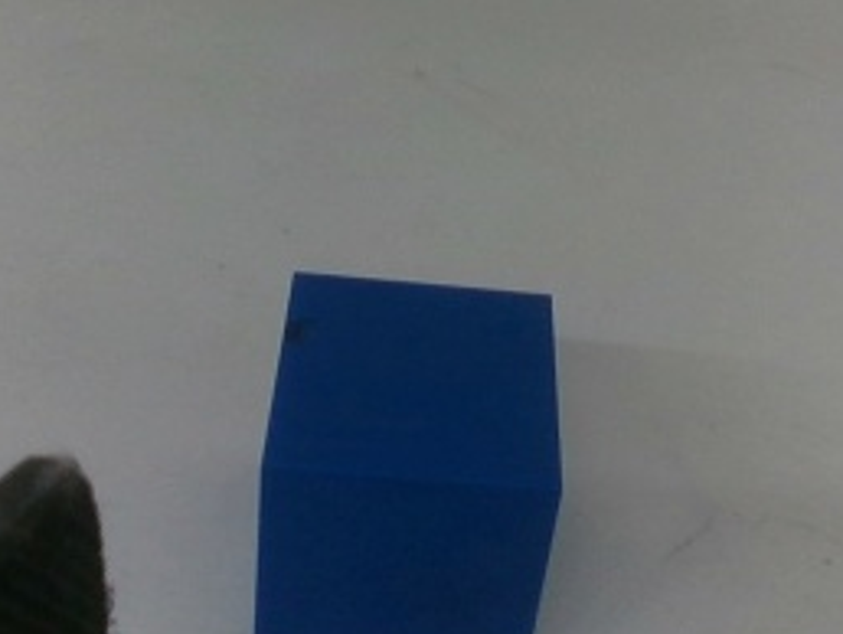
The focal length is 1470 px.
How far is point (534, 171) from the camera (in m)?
0.406
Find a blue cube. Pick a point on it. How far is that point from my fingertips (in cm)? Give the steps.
Where the fingertips would meet: at (530, 569), depth ≈ 11.9 cm
Blue cube: at (406, 465), depth ≈ 24.0 cm
Forward = object depth − fingertip depth = 24.0 − 11.9 = 12.1 cm
Right of the fingertips ≈ -1.3 cm
Down from the fingertips ≈ 1.6 cm
Distance = √(forward² + right² + down²) = √(12.1² + (-1.3)² + 1.6²) = 12.3 cm
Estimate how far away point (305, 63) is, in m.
0.440
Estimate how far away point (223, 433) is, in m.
0.314
